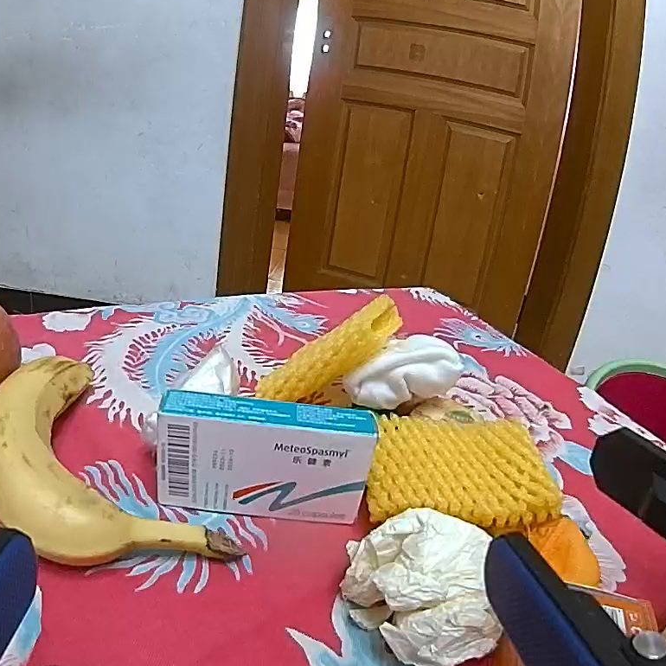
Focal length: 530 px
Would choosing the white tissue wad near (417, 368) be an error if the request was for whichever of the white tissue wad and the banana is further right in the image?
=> no
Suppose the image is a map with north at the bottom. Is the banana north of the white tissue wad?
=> yes
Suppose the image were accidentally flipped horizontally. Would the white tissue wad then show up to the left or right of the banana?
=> left
